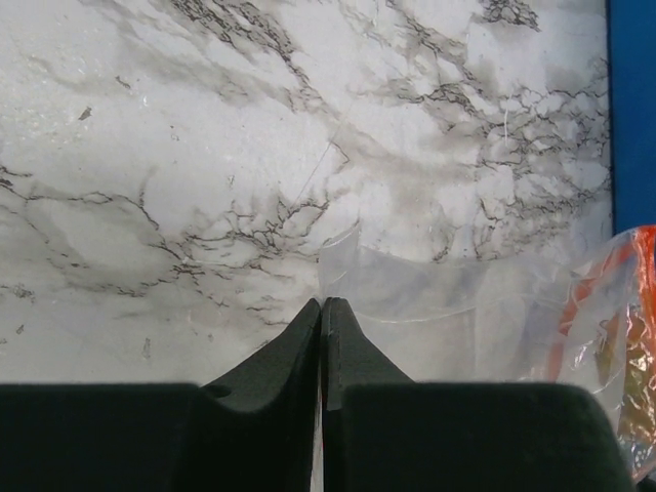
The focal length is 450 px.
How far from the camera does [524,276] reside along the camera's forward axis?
1.153 feet

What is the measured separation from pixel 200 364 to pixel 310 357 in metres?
0.146

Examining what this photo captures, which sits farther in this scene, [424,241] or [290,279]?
[424,241]

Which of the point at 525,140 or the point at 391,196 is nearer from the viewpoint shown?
the point at 391,196

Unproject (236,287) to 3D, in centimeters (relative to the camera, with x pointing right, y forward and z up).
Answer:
(-4.6, 22.6, -2.1)

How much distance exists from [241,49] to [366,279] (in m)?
0.142

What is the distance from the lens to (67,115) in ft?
0.580

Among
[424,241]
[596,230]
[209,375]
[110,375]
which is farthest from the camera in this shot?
[596,230]

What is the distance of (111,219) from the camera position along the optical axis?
7.51 inches

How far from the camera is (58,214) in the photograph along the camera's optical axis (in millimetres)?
181

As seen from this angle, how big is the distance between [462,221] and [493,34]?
0.417ft

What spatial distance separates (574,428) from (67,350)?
0.675 feet

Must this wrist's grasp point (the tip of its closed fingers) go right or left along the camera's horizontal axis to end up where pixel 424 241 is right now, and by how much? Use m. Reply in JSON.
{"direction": "right", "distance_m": 0.065}

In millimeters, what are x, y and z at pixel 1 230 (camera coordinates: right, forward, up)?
(-123, 172, 6)

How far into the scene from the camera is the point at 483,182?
312mm

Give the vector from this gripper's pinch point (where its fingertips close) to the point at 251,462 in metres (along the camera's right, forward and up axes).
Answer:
(-0.008, -0.098, -0.004)

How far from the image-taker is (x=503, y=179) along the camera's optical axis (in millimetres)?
323

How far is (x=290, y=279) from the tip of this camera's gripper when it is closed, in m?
0.094

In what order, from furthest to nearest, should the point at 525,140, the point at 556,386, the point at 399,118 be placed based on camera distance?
the point at 525,140
the point at 399,118
the point at 556,386

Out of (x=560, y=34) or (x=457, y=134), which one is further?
(x=560, y=34)

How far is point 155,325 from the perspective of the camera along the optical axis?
0.680 feet

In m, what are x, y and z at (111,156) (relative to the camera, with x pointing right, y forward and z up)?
(-0.089, 0.187, 0.037)

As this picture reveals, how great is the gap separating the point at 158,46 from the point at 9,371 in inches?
5.72

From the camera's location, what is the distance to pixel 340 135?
244 mm

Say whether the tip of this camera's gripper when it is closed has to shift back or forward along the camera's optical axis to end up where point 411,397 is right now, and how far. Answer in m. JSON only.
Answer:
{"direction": "back", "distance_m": 0.116}

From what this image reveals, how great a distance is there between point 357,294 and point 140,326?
12.0 centimetres

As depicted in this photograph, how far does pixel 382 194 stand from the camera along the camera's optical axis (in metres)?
0.265
